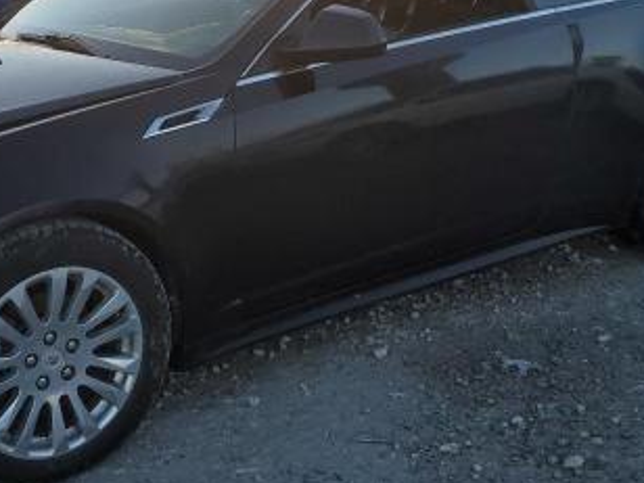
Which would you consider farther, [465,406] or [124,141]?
[465,406]

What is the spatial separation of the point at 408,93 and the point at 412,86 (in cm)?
3

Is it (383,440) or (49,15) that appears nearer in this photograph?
(383,440)

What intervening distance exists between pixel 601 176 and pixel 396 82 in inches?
47.2

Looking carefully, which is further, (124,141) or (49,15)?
(49,15)

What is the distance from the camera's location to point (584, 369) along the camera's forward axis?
375cm

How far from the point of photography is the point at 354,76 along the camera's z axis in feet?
11.1

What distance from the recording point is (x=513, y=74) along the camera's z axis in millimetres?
3854

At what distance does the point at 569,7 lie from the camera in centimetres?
409

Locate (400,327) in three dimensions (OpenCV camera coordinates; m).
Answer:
(0.29, 0.32, 4.01)

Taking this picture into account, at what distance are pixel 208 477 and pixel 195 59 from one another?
125 cm

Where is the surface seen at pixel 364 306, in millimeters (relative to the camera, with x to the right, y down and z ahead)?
(142, 219, 3632)

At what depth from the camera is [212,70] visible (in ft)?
10.3

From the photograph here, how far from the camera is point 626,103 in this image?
4272 mm

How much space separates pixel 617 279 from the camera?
454 centimetres

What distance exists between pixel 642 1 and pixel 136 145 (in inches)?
95.8

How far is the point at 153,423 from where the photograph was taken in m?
3.28

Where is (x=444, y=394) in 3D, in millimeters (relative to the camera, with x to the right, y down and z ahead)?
(395, 497, 3535)

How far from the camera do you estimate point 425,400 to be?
349 centimetres

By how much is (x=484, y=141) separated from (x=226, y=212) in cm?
112

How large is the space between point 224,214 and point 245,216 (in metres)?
0.08
